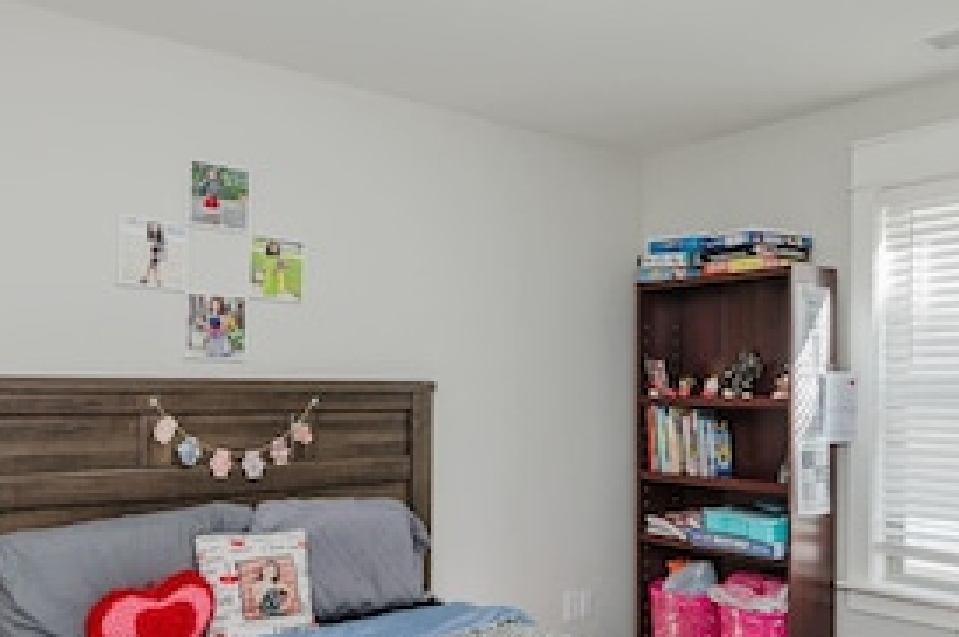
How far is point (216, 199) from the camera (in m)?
3.117
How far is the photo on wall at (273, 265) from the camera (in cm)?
325.2
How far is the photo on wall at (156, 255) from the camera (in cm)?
299.2
